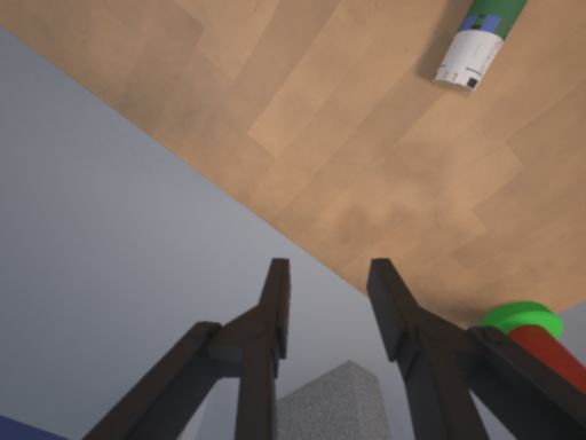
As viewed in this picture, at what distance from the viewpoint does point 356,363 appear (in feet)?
4.87

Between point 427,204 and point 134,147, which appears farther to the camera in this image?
point 134,147

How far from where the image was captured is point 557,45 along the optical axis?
184 millimetres

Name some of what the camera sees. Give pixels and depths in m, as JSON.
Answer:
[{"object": "battery", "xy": [477, 42], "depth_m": 0.163}]

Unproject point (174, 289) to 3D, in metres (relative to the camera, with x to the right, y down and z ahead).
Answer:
(-0.684, 0.400, 1.297)

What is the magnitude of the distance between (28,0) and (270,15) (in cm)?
21.5

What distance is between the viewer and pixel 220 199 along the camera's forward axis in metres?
1.01

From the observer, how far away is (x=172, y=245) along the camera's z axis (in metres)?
1.15

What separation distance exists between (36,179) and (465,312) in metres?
1.63

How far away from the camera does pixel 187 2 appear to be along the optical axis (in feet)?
0.62

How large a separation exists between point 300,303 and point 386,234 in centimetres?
109.4

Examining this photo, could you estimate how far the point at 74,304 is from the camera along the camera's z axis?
1.43 meters

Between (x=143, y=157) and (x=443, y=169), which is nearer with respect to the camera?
(x=443, y=169)

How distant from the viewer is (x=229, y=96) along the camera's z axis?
0.723 ft

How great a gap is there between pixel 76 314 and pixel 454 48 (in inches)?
85.17

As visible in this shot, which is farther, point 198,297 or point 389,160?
point 198,297

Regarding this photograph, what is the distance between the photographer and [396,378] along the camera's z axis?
1.54 metres

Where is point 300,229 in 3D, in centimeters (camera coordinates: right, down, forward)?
(0.9, 1.2, 28.4)
